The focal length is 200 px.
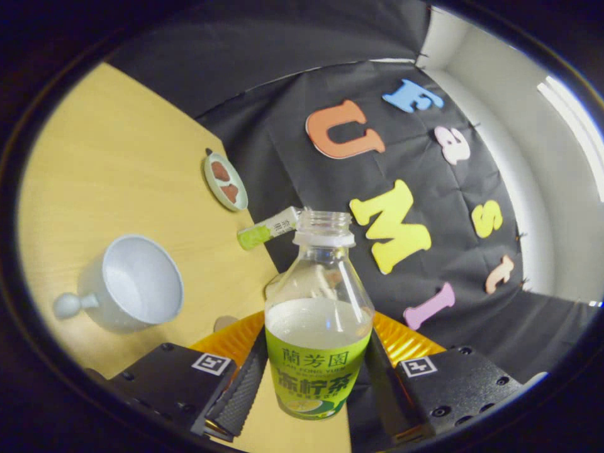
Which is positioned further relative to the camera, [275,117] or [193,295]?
[275,117]

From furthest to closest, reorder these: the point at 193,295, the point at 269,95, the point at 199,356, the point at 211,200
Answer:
the point at 269,95
the point at 211,200
the point at 193,295
the point at 199,356

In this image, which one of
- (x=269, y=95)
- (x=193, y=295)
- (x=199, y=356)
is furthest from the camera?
(x=269, y=95)

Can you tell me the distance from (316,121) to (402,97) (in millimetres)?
508

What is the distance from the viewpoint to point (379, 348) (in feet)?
0.273

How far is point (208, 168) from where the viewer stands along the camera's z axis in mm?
484

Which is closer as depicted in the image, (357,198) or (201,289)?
(201,289)

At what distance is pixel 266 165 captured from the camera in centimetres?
73.6

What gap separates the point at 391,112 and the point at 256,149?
2.118 feet

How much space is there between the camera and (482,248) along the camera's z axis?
0.749 m

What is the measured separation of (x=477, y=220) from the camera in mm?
737

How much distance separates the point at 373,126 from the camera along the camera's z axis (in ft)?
2.420

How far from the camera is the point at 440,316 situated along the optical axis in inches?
29.31

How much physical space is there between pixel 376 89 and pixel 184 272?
1.121 meters

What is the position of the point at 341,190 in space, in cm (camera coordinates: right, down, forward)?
(14.7, -15.7, 74.6)

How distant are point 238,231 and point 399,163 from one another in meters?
0.693

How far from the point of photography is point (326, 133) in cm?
73.4

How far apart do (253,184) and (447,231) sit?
0.872 metres

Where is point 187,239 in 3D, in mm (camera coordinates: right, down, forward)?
(-231, 28, 360)

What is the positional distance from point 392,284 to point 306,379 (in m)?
0.785

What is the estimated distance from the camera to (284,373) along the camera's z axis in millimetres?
91

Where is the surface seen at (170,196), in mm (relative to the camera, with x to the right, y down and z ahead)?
(-280, -73, 357)

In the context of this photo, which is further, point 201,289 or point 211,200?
point 211,200
